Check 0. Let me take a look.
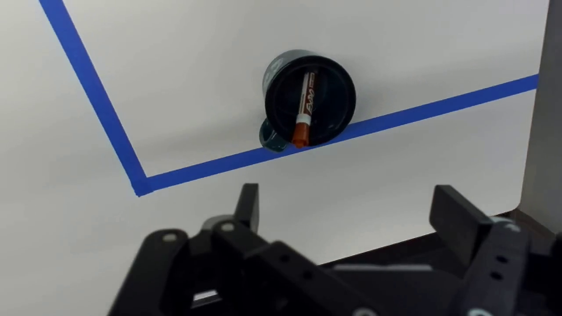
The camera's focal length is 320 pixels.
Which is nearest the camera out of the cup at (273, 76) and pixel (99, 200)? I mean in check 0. The cup at (273, 76), it seems.
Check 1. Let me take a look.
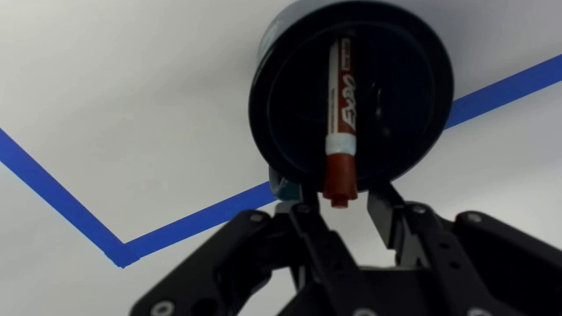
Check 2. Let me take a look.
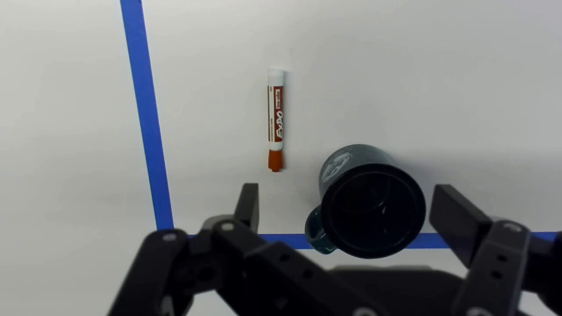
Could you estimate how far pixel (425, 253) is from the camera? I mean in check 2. Pixel (425, 253) sits about 17.3 inches away.
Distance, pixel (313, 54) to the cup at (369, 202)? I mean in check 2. Straight line: 7.5 inches.
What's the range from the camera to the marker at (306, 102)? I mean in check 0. Its depth is about 14.8 inches.
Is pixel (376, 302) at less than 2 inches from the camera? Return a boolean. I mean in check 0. False
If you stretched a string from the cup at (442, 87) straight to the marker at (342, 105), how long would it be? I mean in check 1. Just about 2.0 inches.
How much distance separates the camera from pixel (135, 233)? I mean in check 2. It's roughly 17.4 inches from the lens.
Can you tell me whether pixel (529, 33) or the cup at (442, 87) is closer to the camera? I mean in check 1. The cup at (442, 87).
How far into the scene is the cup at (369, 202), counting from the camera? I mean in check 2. Looks like 15.7 inches.
